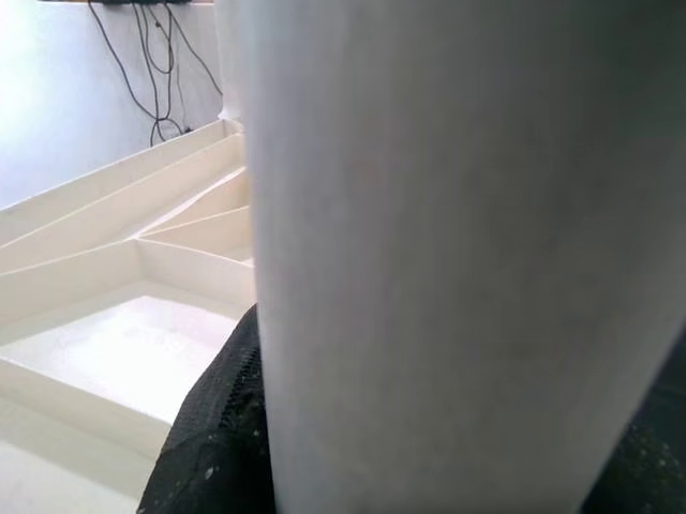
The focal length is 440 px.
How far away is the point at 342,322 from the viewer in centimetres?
5.3

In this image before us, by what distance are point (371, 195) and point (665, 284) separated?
0.120 ft

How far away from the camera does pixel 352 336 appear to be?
54 mm

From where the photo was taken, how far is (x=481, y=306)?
0.049 meters

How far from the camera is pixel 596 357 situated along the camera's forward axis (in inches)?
2.10

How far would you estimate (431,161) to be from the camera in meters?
0.044

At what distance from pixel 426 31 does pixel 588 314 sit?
0.036 metres

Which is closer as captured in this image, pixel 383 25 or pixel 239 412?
pixel 383 25

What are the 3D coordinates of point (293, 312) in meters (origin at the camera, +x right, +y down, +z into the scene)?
(-0.006, 0.008, 0.057)

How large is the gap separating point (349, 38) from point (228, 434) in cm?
5.3

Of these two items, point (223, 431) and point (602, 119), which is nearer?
point (602, 119)

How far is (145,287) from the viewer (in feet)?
0.998

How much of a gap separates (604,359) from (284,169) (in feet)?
0.152

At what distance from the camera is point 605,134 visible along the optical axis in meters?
0.041

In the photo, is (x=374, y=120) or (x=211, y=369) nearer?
(x=374, y=120)

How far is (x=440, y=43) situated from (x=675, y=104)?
0.023 m

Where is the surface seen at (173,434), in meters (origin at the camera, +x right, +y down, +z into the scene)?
(-0.025, 0.027, 0.063)

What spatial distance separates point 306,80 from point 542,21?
0.074 feet

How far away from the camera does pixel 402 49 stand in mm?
40

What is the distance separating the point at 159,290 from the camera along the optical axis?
303 mm

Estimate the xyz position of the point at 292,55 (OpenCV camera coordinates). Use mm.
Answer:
(-5, -20, 45)
